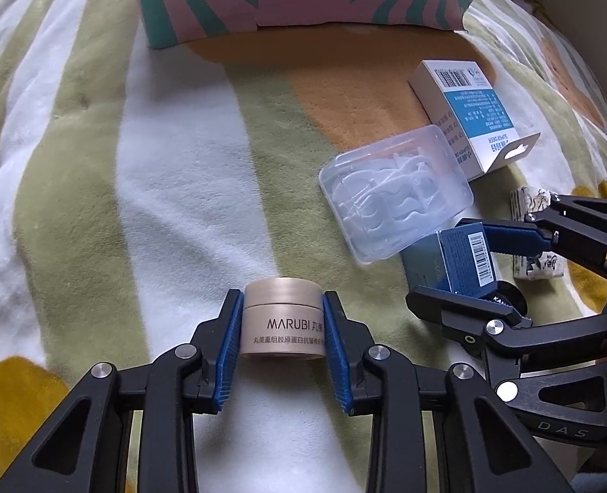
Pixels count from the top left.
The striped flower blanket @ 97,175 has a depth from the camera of 5.3 in.
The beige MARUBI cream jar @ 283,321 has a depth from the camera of 3.9 in.
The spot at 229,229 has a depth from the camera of 5.5 in.
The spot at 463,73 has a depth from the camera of 6.4 in.
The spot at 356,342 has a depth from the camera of 3.5 in.
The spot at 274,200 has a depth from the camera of 5.7 in.
